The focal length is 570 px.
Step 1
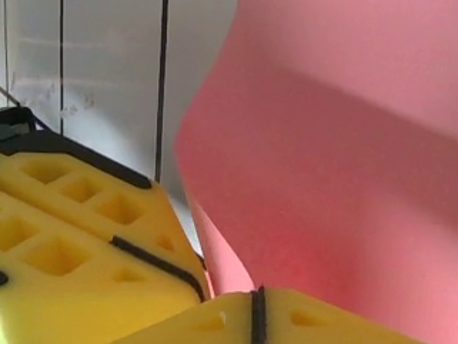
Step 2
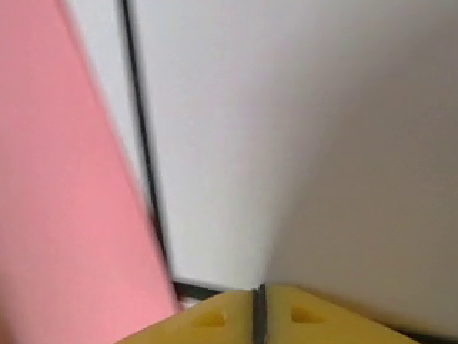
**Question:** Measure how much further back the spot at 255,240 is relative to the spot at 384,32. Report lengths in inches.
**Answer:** ~1.0 in

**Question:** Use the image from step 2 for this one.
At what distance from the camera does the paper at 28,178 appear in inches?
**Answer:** ~5.6 in

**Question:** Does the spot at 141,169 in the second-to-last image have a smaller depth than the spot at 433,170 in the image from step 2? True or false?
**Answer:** false

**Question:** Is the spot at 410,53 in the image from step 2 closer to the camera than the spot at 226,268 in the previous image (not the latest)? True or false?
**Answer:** true

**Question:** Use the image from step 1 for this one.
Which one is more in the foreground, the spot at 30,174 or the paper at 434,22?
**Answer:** the paper at 434,22

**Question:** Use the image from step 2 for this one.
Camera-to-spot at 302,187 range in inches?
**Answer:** ~3.4 in

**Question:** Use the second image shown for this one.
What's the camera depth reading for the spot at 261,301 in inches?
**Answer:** ~3.4 in

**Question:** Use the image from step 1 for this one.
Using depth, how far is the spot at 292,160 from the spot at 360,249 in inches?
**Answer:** ~1.1 in

